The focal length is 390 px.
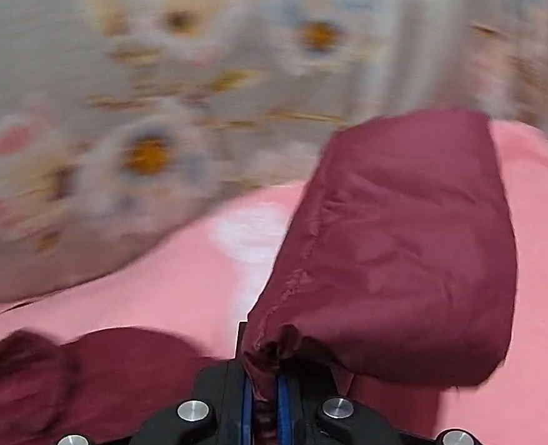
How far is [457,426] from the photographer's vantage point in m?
0.22

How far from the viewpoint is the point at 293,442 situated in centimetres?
7.5

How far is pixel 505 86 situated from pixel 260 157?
0.47 m

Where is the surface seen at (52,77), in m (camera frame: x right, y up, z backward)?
(-0.274, 0.185, -0.402)

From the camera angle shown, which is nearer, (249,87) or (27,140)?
(27,140)

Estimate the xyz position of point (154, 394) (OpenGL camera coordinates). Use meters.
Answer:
(-0.104, -0.149, -0.302)

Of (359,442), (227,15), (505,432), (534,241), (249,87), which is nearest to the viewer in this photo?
(359,442)

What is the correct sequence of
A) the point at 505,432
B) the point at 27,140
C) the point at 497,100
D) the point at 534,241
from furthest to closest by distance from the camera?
the point at 497,100 → the point at 27,140 → the point at 534,241 → the point at 505,432

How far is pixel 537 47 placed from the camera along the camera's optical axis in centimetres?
52.3

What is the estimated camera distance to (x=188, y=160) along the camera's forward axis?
55.6cm

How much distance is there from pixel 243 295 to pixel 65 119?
318 mm

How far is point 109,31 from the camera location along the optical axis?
1.363 ft

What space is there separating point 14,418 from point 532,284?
0.56 meters

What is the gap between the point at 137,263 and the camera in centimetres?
58.0

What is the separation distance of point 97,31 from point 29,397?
0.45 meters

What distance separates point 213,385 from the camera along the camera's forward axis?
0.306 feet

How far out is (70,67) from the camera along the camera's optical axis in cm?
40.9

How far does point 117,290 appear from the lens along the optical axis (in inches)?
20.38

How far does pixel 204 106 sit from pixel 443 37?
40.2cm

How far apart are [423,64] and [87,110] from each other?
0.51m

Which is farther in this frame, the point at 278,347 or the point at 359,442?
the point at 278,347

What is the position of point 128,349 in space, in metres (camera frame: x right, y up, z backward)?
(-0.148, -0.129, -0.359)

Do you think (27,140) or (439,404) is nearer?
(439,404)
